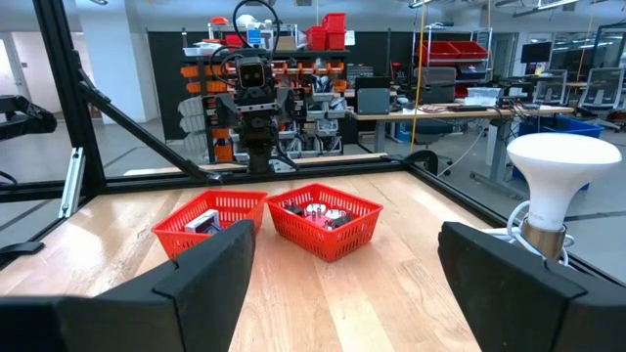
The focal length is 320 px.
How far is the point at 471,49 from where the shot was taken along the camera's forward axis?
462.8 cm

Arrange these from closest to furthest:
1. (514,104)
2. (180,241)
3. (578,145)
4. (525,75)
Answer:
(578,145) < (180,241) < (514,104) < (525,75)

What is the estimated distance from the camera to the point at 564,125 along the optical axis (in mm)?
2691

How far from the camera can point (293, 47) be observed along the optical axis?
7.430 feet

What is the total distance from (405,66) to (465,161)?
5.749 ft

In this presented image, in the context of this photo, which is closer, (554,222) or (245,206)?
(554,222)

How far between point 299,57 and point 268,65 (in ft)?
5.870

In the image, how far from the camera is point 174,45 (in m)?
3.817

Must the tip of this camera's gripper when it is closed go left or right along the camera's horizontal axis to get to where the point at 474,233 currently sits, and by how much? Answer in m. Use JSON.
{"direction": "right", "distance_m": 0.035}

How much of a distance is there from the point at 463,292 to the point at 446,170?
134.40 inches

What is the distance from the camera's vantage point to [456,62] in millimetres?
4497

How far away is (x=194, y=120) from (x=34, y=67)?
116.24 inches

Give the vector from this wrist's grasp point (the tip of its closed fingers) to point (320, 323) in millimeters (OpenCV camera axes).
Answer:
(-4, 130, 215)

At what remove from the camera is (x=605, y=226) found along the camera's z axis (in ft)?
7.174

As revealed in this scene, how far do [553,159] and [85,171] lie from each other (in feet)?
2.628

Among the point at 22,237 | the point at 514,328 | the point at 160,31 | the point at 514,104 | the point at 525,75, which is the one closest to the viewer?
the point at 514,328

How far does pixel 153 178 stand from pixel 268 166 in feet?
0.910

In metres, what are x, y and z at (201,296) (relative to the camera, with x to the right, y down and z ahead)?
(-0.024, 0.026, 0.068)

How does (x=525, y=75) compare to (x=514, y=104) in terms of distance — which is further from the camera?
(x=525, y=75)

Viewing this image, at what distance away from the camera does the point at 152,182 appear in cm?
71.7

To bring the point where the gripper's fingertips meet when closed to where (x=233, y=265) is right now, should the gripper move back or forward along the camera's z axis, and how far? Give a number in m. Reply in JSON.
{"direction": "back", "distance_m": 0.024}

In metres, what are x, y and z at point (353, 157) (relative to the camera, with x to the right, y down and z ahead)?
(0.110, -0.056, 0.886)

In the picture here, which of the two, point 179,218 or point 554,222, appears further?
point 179,218

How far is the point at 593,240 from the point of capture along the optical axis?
79.36 inches

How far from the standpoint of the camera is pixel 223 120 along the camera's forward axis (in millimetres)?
550

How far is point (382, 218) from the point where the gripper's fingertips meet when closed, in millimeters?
456

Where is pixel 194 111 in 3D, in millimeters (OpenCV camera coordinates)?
(-1043, -576, 2754)
